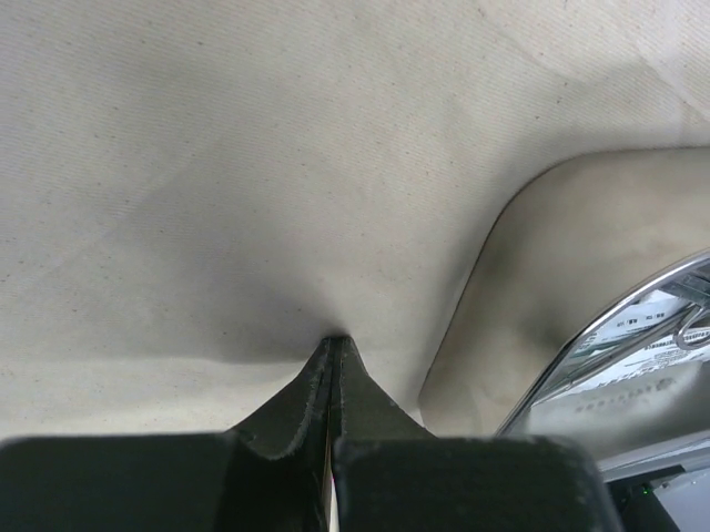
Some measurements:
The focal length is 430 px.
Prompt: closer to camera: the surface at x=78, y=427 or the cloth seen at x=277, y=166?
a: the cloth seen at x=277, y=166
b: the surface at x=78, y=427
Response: a

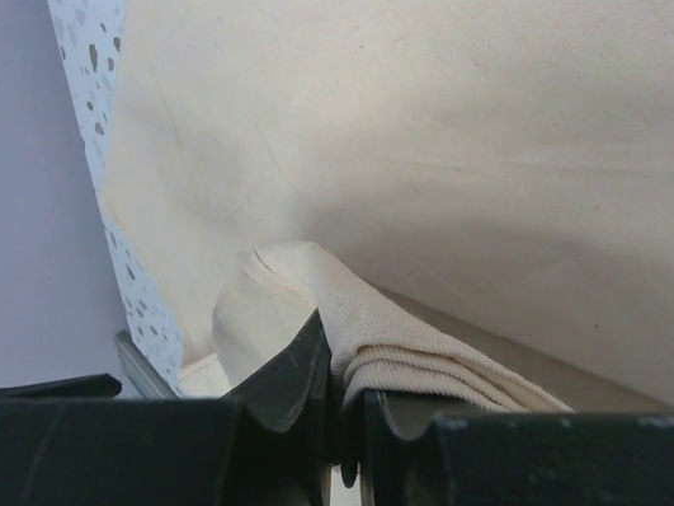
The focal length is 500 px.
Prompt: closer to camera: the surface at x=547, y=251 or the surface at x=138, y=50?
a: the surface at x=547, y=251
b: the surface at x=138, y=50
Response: a

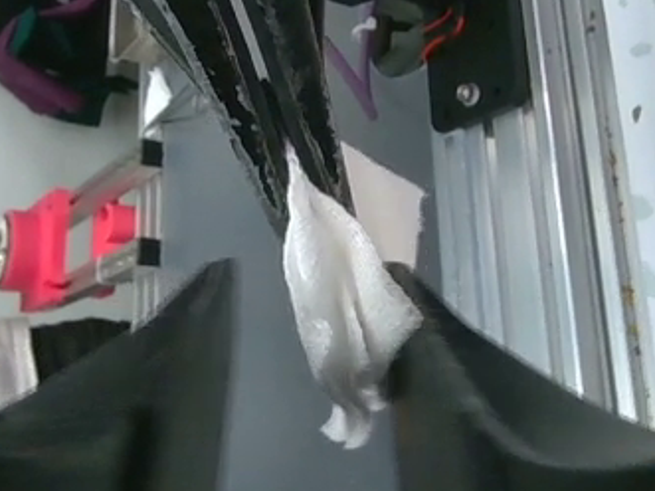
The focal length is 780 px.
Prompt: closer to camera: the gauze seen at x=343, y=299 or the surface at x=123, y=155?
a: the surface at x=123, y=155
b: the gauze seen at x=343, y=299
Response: b

